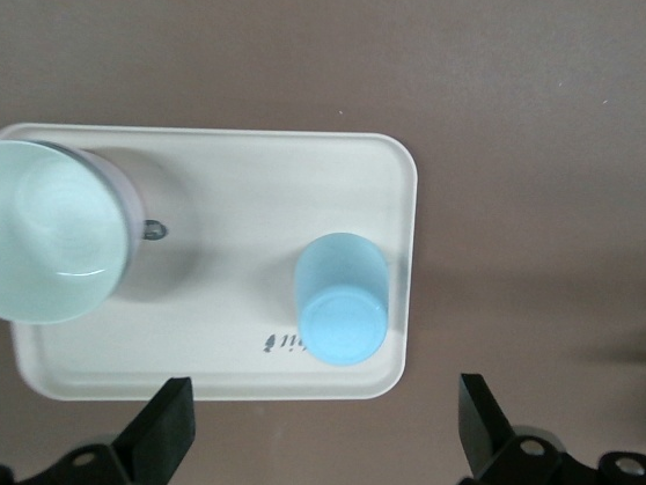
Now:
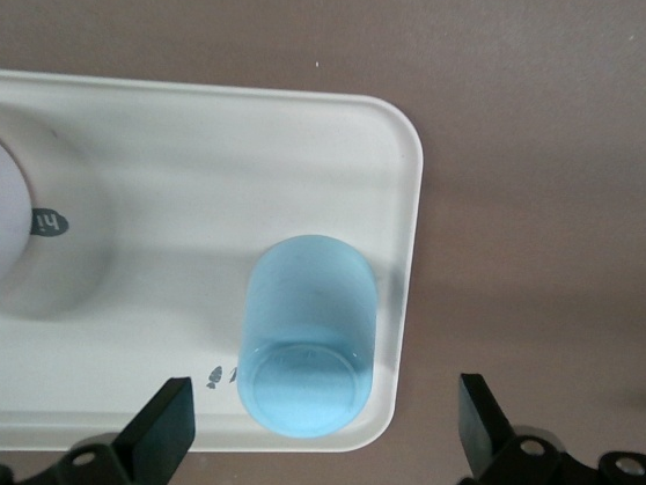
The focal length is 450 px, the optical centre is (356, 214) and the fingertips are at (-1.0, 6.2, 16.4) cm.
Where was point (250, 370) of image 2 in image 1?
[306, 318]
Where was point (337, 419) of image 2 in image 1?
[365, 350]
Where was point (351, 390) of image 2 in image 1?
[373, 326]
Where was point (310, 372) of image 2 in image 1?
[346, 315]
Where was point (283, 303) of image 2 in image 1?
[324, 275]
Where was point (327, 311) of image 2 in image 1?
[354, 279]
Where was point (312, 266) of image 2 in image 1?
[341, 251]
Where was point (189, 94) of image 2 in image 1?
[253, 137]
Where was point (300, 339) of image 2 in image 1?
[338, 294]
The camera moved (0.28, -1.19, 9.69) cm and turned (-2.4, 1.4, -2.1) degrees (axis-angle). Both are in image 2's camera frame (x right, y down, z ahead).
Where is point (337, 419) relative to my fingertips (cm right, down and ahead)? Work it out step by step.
In image 1: (365, 350)
Lens distortion: small
With the camera's turn undone = (365, 350) rotated by (2.4, -1.4, 2.1) degrees = (349, 330)
Disparity in y = 330 − 419 = -89 px
Pixels from centre = 330 − 214 = 116 px
Depth = (focal length × move down − pixels from centre × move ahead) / disparity = (450 × (-1.19) − 116 × 9.69) / (-89) = (-535.5 − 1124.04) / (-89) = -1659.54 / (-89) = 18.6 cm
Right of the camera = (x − centre x) × depth / focal length = (337 − 356) × 18.6 / 450 = -0.8 cm
Down from the camera = (y − centre y) × depth / focal length = (419 − 214) × 18.6 / 450 = 8.5 cm
From the fingertips = (right, down, depth) − fingertips = (-0.8, 8.5, 18.6) − (-1.0, 6.2, 16.4) = (0.2, 2.3, 2.2) cm
Between the fingers? no
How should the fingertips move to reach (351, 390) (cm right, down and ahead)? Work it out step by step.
In image 1: (373, 326)
Lens distortion: small
With the camera's turn undone = (373, 326) rotated by (2.4, -1.4, 2.1) degrees = (358, 306)
Disparity in y = 306 − 390 = -84 px
Pixels from centre = 306 − 214 = 92 px
Depth = (focal length × move down − pixels from centre × move ahead) / disparity = (450 × (-1.19) − 92 × 9.69) / (-84) = (-535.5 − 891.48) / (-84) = -1426.98 / (-84) = 17.0 cm
Right of the camera = (x − centre x) × depth / focal length = (351 − 356) × 17.0 / 450 = -0.2 cm
Down from the camera = (y − centre y) × depth / focal length = (390 − 214) × 17.0 / 450 = 6.6 cm
From the fingertips = (right, down, depth) − fingertips = (-0.2, 6.6, 17.0) − (-1.0, 6.2, 16.4) = (0.8, 0.4, 0.6) cm
Between the fingers? maybe
